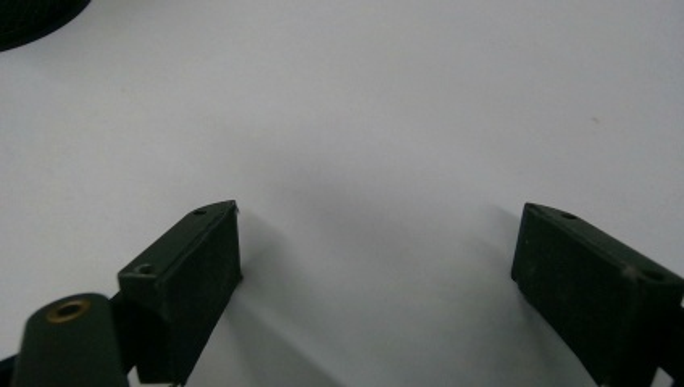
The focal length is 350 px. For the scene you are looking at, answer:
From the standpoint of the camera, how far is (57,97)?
0.13 metres

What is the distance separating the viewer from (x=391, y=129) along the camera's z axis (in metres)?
0.13

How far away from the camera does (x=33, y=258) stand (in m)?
0.10

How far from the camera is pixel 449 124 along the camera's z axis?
0.422 ft

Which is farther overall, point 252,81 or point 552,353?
point 252,81

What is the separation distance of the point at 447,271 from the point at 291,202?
52mm

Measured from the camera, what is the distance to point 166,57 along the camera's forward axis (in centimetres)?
14.5

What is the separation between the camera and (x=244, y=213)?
111 mm

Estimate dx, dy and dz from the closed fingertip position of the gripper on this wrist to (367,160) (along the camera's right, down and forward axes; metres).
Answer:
(0.000, -0.018, 0.008)

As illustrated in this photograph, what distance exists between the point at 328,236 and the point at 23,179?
0.343ft

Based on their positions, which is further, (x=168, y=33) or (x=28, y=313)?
(x=168, y=33)

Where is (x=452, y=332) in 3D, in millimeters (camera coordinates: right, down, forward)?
(30, 38, 94)

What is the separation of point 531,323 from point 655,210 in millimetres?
60

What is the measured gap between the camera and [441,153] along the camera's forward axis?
0.401ft

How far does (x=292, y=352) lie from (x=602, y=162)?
120 mm

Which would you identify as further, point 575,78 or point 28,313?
point 575,78

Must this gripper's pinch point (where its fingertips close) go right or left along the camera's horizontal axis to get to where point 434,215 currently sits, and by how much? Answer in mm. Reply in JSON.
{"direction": "right", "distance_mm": 21}

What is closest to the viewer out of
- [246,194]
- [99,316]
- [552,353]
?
[99,316]

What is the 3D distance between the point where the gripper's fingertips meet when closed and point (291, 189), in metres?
0.03

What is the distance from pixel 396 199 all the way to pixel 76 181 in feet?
0.35

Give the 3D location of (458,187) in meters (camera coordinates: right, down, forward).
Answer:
(0.039, -0.002, 0.116)

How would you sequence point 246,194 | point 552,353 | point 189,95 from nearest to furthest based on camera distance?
point 552,353
point 246,194
point 189,95

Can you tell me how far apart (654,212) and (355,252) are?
97 millimetres

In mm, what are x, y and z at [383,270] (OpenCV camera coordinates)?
(12, 22, 103)

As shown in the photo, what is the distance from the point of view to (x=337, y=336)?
0.308 ft

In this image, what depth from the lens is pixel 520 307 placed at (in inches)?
3.84

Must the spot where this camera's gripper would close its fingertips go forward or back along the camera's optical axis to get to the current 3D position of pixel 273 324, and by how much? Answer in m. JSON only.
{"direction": "back", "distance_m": 0.017}
